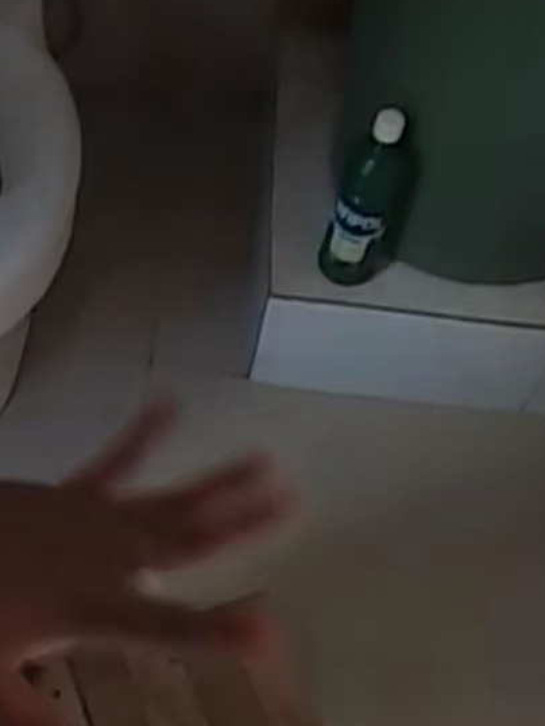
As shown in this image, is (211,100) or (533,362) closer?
(533,362)

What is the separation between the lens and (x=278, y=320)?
1376 mm

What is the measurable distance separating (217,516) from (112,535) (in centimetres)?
4.2

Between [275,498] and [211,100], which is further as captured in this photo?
[211,100]

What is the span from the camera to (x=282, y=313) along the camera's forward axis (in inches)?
53.55

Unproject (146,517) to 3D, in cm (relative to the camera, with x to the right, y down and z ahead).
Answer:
(-5.0, 6.1, 40.7)

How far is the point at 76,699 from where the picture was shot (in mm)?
1024

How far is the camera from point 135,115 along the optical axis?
1.618m

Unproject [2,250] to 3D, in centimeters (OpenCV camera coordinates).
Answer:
(-27.3, -11.4, 103.9)

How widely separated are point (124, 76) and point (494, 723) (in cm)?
103.6

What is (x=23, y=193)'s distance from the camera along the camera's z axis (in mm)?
1042

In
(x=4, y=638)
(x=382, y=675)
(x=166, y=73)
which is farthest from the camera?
(x=166, y=73)

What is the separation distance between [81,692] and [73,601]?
0.687 meters

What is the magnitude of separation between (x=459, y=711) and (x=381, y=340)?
1.584ft

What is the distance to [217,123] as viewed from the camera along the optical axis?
65.84 inches

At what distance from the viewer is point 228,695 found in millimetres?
1061

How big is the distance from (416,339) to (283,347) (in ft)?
0.583

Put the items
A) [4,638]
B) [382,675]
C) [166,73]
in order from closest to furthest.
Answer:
[4,638]
[382,675]
[166,73]

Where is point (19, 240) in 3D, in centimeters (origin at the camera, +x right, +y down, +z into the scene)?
(-25.7, -12.4, 104.7)

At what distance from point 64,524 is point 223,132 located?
1346 millimetres

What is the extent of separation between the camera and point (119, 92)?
1590 millimetres

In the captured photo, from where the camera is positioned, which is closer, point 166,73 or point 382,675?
point 382,675

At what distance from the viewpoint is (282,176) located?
1721 millimetres
